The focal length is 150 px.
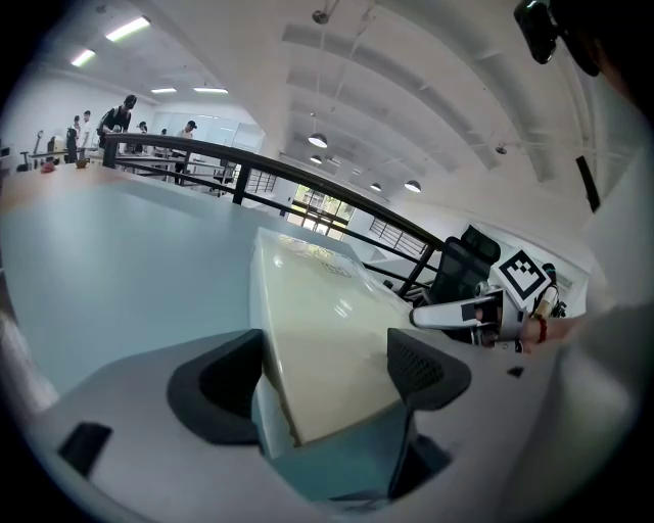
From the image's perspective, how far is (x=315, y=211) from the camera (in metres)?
7.16

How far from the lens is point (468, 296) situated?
80.2 centimetres

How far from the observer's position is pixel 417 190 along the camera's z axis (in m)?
3.75

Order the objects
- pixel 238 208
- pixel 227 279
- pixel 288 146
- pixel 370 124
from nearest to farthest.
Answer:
pixel 227 279
pixel 238 208
pixel 370 124
pixel 288 146

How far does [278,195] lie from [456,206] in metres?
6.77

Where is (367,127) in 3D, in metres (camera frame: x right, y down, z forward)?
(1.141, -3.652, 3.428)

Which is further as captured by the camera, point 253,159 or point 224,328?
point 253,159

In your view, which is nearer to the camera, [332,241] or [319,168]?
[332,241]

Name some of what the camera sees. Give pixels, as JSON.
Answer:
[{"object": "board", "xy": [328, 328]}]

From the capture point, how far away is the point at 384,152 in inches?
167.52

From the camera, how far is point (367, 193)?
21.760ft

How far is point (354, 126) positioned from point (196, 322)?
5.26 meters

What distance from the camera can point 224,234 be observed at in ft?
1.20

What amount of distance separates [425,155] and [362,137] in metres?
1.97

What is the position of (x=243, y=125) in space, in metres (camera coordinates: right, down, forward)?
(-2.483, -4.041, 3.444)

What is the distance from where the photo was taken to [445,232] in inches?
159.33

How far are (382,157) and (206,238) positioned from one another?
5.89 m

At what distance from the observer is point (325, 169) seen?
5995 mm
